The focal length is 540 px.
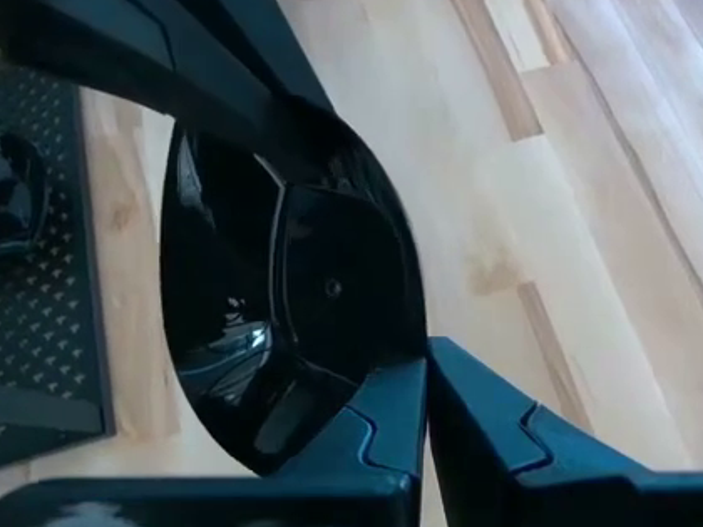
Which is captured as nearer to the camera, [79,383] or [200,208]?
[200,208]

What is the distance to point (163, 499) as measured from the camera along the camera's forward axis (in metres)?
0.04

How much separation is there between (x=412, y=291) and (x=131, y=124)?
349 millimetres

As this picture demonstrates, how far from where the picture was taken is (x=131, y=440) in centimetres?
31.3

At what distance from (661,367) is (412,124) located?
216 mm

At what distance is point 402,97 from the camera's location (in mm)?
381

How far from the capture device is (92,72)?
0.366ft

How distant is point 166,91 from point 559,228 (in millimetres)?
277

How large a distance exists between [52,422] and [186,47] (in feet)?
0.74

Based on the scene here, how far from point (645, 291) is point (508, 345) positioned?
0.09 meters

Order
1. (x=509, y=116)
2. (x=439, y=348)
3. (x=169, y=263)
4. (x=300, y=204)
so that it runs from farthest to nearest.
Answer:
(x=509, y=116) > (x=169, y=263) > (x=300, y=204) > (x=439, y=348)

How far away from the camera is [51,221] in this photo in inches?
14.58

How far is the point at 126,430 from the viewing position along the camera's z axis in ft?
1.03

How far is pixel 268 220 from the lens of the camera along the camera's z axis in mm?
127

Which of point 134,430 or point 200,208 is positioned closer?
point 200,208

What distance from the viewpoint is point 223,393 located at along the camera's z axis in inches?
5.42

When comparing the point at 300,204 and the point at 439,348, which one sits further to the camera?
the point at 300,204

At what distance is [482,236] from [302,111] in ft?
0.78

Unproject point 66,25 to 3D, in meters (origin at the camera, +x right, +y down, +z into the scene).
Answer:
(-0.050, -0.042, 0.099)

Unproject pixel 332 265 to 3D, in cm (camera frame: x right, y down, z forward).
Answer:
(-0.4, 0.0, 11.9)

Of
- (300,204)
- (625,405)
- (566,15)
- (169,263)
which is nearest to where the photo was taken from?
(300,204)

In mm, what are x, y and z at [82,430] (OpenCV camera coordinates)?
(-138, 87, 288)

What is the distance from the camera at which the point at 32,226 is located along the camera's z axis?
0.35 m
